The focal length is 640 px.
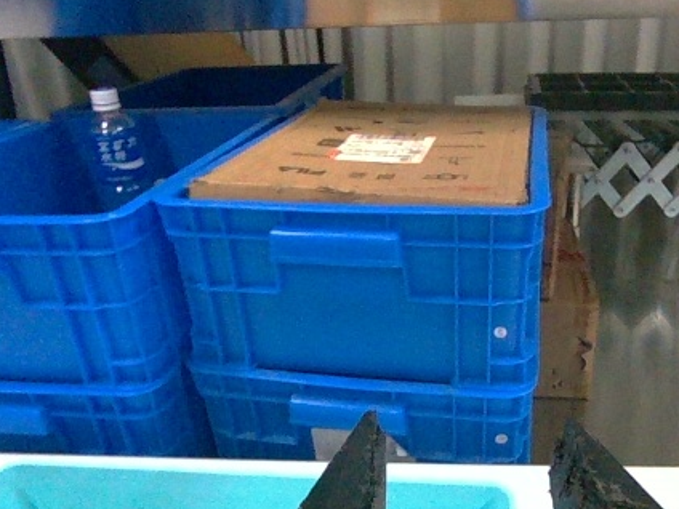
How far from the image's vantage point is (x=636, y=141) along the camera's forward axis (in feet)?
3.902

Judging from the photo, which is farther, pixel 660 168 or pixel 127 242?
pixel 660 168

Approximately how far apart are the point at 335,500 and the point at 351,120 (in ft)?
2.452

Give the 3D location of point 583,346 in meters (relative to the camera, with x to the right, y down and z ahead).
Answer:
(0.347, 0.131, 0.874)

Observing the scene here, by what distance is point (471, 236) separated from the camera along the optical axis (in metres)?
0.479

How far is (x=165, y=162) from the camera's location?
2.989 feet

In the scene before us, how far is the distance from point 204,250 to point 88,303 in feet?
0.335

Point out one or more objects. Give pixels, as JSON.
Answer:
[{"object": "blue box", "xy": [252, 479]}, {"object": "water bottle", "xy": [117, 146]}]

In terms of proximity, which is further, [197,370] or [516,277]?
[197,370]

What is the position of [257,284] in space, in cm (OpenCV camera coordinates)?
(-6.8, 2.6, 55.0)

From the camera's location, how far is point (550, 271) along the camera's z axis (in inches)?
34.69

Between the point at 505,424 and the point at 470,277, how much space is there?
0.455ft

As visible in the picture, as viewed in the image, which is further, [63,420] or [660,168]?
[660,168]

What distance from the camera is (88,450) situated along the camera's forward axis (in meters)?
0.613

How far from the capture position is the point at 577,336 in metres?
0.869

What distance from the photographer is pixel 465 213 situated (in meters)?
0.465

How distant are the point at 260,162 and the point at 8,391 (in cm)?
30.6

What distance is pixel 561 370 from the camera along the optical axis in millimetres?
895
